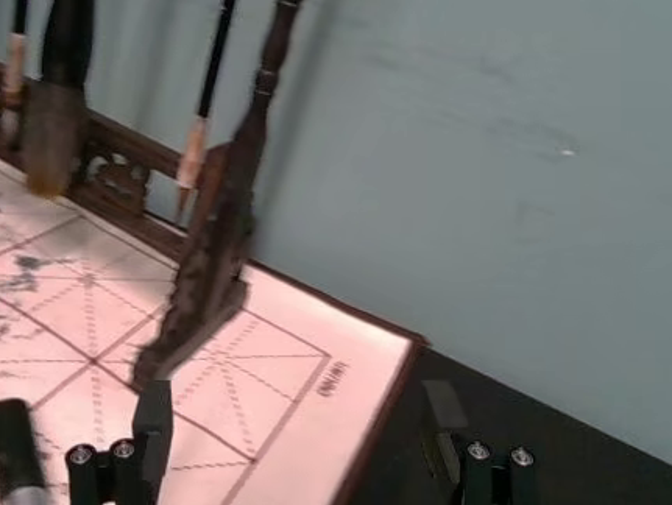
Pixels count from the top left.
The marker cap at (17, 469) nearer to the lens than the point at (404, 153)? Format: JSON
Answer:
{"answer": true}
